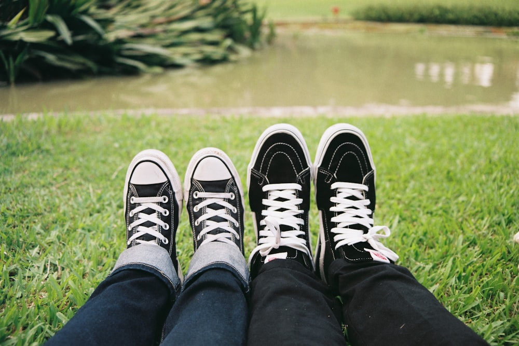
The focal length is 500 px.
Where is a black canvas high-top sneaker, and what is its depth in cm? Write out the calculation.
Pixel: (346, 200)
Edges: (340, 124), (351, 261)
Size in pixels = √((351 − 340)² + (261 − 124)²) = 137 px
Actual size ≈ 23.2 cm
Distance = focal length × actual size ÷ size in pixels = 500 × 23.2 ÷ 137 = 84.7 cm
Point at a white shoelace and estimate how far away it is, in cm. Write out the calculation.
Pixel: (280, 219)
Edges: (276, 248), (285, 183)
Size in pixels = √((285 − 276)² + (248 − 183)²) = 66 px
Actual size ≈ 10.3 cm
Distance = focal length × actual size ÷ size in pixels = 500 × 10.3 ÷ 66 = 78.0 cm
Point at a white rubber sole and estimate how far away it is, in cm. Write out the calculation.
Pixel: (317, 164)
Edges: (322, 277), (343, 123)
Size in pixels = √((343 − 322)² + (277 − 123)²) = 155 px
Actual size ≈ 27.8 cm
Distance = focal length × actual size ÷ size in pixels = 500 × 27.8 ÷ 155 = 89.7 cm
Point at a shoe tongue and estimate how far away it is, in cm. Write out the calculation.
Pixel: (148, 193)
Edges: (147, 240), (148, 184)
Size in pixels = √((148 − 147)² + (240 − 184)²) = 56 px
Actual size ≈ 9.5 cm
Distance = focal length × actual size ÷ size in pixels = 500 × 9.5 ÷ 56 = 84.8 cm
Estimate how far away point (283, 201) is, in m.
0.85
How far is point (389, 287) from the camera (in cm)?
64.9
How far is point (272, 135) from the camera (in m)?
0.90
